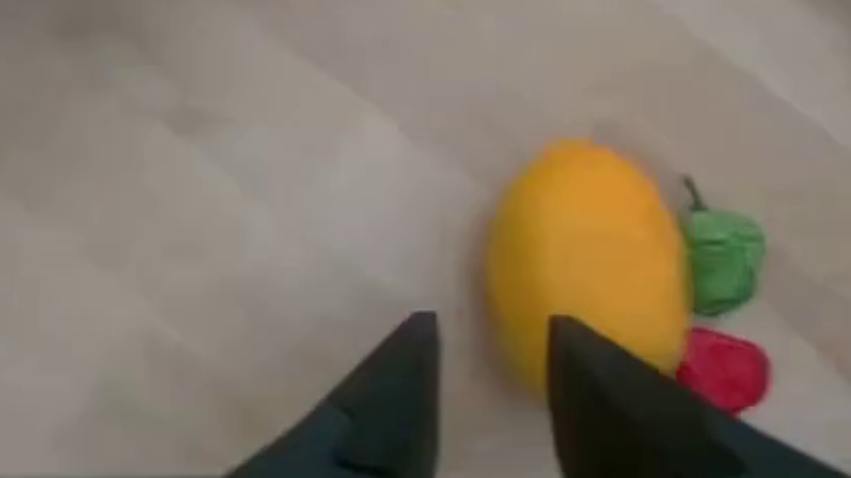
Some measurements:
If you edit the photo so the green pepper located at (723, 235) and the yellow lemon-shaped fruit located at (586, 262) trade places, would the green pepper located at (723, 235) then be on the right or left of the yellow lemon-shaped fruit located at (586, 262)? left
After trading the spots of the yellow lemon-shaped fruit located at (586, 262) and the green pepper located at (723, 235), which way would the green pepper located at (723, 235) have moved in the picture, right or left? left
